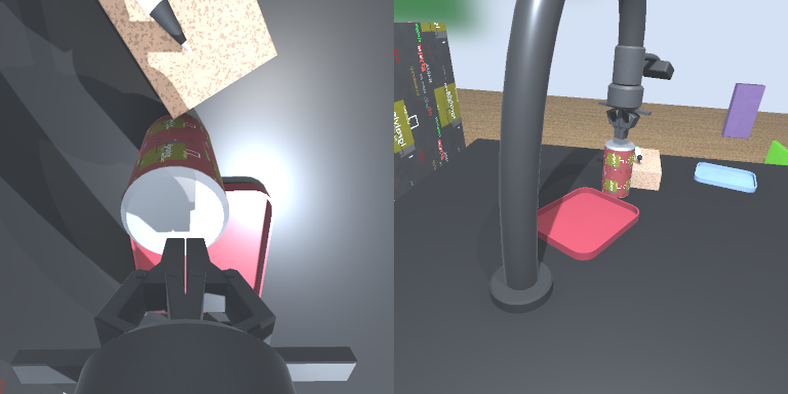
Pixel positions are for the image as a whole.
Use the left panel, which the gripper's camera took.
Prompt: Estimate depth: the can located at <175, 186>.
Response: 14.8 centimetres.

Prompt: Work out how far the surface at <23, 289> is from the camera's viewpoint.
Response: 35.6 centimetres.

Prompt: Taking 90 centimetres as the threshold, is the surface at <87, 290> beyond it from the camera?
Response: No.

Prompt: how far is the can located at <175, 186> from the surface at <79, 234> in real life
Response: 21.4 centimetres.

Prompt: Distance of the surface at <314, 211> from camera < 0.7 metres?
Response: Yes.

